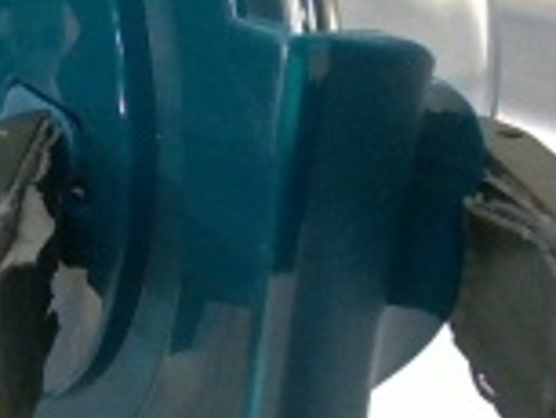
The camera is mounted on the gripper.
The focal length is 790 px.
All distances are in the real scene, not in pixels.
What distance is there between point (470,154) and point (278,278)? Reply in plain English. Roughly 3 centimeters in a straight line.
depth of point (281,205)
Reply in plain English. It's 7 centimeters away.
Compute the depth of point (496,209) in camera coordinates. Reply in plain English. 9 centimeters from the camera.
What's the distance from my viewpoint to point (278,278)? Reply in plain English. That's 7 centimeters.
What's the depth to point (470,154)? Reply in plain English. Close to 9 centimeters.
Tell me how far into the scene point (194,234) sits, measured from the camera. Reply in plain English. Around 8 centimeters.
